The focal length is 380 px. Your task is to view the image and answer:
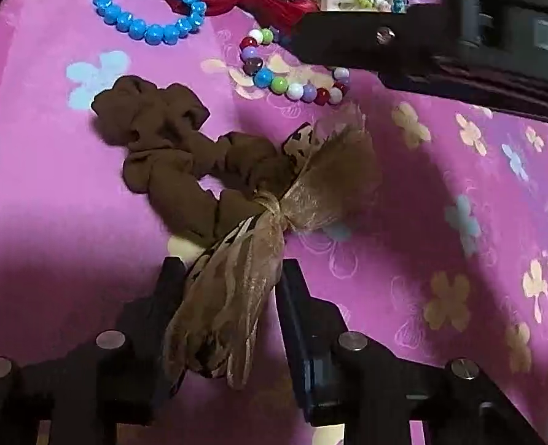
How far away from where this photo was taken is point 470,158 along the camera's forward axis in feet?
0.878

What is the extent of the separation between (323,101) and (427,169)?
0.272ft

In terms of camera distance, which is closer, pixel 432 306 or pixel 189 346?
pixel 189 346

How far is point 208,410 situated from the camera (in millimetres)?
120

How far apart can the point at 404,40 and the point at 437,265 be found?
0.141m

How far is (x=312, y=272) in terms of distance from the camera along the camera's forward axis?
0.530 ft

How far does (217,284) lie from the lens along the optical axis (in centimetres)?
10.7

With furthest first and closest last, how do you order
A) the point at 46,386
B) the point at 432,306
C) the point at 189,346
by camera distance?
the point at 432,306, the point at 189,346, the point at 46,386

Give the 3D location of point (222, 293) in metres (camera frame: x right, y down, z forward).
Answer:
(-0.014, 0.020, 0.106)

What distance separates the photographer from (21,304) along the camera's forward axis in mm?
105

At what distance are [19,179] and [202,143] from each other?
7.5cm

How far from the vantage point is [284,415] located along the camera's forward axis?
0.131 metres

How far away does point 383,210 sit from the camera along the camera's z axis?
0.646 ft

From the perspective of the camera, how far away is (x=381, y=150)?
219 millimetres

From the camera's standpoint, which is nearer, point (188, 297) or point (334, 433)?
point (188, 297)

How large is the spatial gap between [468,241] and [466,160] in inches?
3.01

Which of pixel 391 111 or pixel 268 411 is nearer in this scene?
pixel 268 411

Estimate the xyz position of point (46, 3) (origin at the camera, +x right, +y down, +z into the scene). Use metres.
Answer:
(-0.126, -0.122, 0.157)

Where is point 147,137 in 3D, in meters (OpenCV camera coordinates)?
(-0.049, -0.032, 0.138)

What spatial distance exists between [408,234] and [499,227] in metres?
0.107

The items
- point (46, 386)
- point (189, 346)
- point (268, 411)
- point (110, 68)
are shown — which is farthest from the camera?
point (110, 68)

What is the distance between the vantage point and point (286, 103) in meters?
0.201

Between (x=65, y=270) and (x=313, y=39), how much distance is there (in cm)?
11.6
